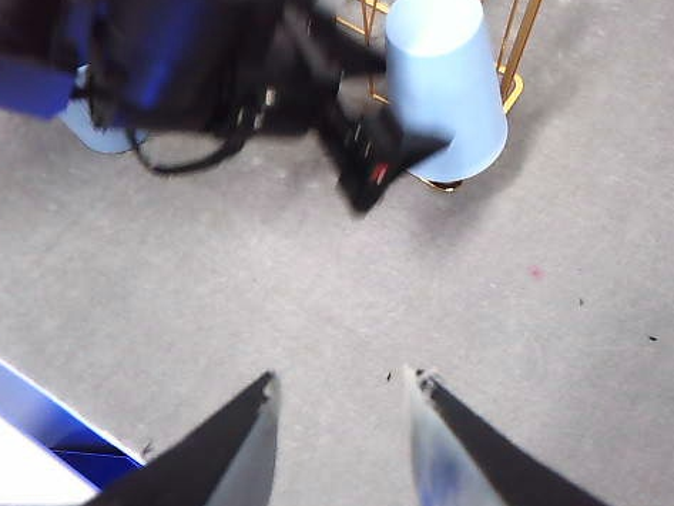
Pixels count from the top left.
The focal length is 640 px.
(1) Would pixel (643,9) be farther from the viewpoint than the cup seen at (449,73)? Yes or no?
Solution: yes
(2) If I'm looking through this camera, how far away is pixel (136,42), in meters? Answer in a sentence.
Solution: The distance from the camera to pixel (136,42) is 0.27 meters.
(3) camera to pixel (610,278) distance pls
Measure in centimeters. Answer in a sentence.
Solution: In this image, the depth of pixel (610,278) is roughly 46 centimeters.
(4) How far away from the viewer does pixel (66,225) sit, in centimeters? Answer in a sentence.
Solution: In camera coordinates, pixel (66,225) has a depth of 47 centimeters.
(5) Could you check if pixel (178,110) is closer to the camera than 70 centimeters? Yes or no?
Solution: yes
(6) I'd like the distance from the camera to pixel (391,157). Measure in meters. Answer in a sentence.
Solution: From where the picture was taken, pixel (391,157) is about 0.34 meters away.
